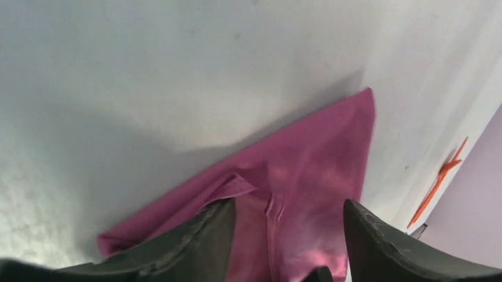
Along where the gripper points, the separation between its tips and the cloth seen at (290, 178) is three centimetres.
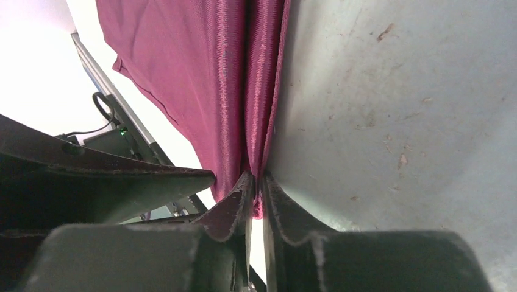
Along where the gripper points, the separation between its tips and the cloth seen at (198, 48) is five centimetres.
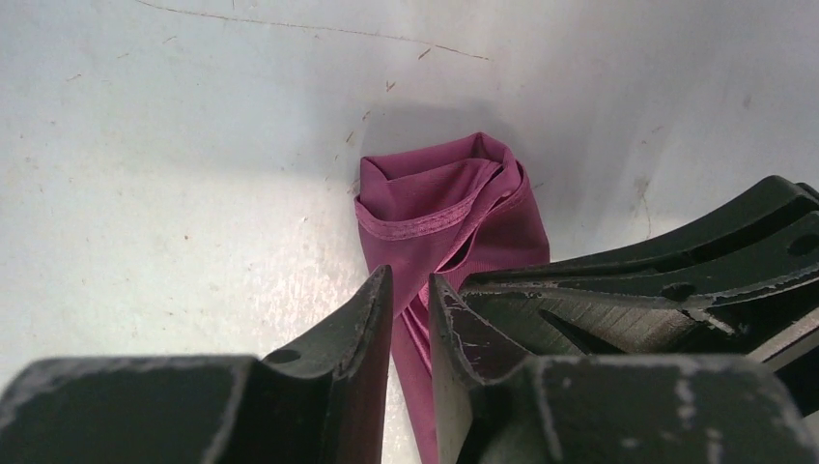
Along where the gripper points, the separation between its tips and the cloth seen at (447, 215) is two centimetres.
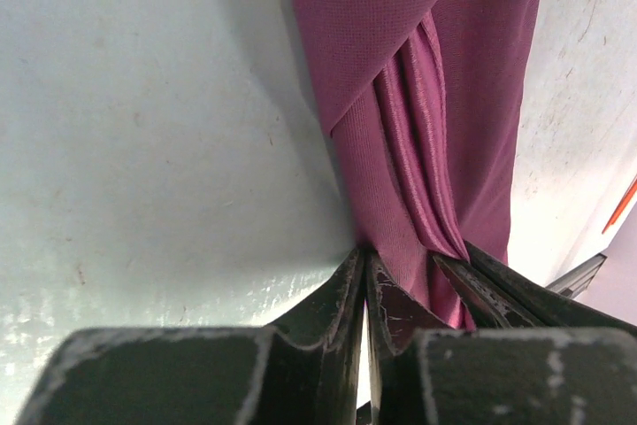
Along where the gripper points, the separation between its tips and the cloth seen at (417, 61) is two centimetres.
